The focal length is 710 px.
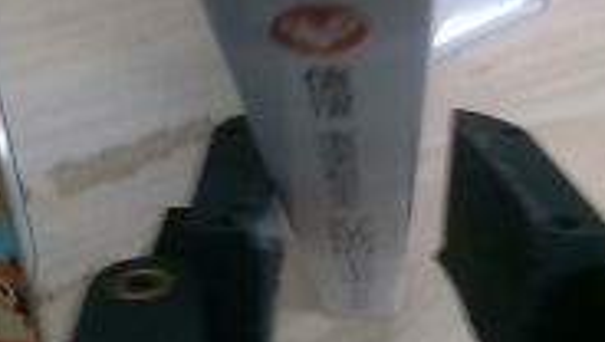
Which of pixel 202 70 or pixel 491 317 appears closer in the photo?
pixel 491 317

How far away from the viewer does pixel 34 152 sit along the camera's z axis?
0.538 feet

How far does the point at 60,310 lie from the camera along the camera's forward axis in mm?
153

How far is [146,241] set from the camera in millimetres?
160

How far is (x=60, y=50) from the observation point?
17.4 centimetres

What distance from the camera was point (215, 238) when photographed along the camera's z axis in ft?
0.24

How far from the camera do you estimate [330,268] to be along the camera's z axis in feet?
0.36

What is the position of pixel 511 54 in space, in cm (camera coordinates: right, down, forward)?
(5.6, -3.1, 18.8)

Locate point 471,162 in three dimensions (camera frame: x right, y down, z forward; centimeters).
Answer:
(2.2, -0.1, 9.3)

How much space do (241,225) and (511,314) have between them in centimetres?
3.2

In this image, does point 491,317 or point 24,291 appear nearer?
point 491,317

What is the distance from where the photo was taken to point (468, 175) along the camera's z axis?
0.310ft

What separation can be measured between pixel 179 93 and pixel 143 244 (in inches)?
1.50

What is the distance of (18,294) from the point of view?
14.7 cm

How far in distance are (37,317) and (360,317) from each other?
0.07 meters

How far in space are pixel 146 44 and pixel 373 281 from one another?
93mm

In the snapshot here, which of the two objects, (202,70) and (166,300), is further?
(202,70)
